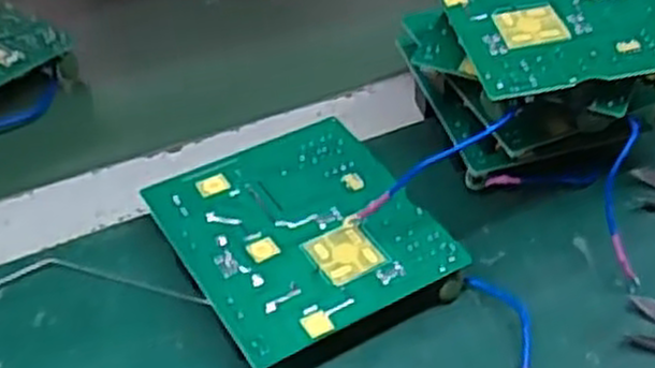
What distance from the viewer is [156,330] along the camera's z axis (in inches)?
15.90

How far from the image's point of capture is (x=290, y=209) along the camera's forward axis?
0.430 meters

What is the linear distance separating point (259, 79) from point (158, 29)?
85 mm

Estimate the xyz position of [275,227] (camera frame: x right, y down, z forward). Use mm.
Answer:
(-24, 22, 420)

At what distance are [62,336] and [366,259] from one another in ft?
0.468

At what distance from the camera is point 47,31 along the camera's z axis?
0.564m

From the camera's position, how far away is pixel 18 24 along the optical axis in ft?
1.873

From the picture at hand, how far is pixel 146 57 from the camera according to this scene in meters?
0.634

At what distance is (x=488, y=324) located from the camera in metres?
0.398

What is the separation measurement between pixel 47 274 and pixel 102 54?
0.786 ft

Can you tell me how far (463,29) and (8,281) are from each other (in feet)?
0.832

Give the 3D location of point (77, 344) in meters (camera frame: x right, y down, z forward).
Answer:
(-0.111, 0.074, 0.403)

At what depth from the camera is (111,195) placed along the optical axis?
0.475m

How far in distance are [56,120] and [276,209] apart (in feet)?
0.628

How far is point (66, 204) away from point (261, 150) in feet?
0.348

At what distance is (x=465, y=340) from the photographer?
39.4 centimetres

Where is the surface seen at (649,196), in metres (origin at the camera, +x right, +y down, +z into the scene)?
(0.179, 0.007, 0.449)

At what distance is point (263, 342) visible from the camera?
369mm
